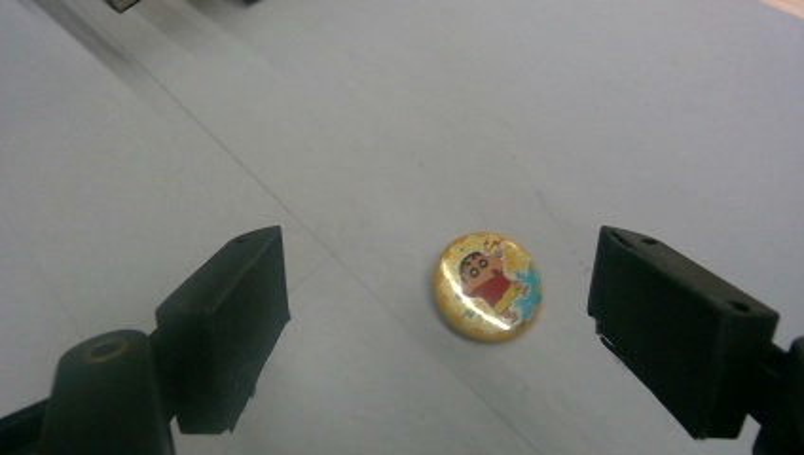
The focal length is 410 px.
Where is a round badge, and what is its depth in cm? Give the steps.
Location: (486, 283)
Opposite edges: (435, 287), (541, 287)
Size in the image = 541 - 435 = 106 px
Real size ≈ 4.3 cm
Distance = focal length · real size / size in the image = 410 · 4.3 / 106 = 16.6 cm
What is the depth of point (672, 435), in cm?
14.8
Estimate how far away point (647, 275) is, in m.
0.079
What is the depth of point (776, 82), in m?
0.227
